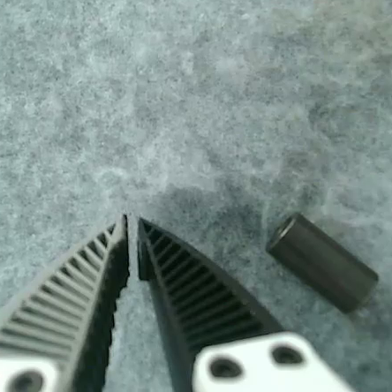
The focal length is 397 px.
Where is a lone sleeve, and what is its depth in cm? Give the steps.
Position in the image: (322, 263)
Endpoints: (306, 283), (337, 243)
Size in pixels = √((337 - 306)² + (283 - 243)²) = 51 px
Real size ≈ 1.6 cm
Distance = focal length × real size / size in pixels = 397 × 1.6 / 51 = 12.5 cm
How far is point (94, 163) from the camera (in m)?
0.151
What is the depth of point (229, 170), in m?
0.147
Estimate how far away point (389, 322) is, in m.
0.135
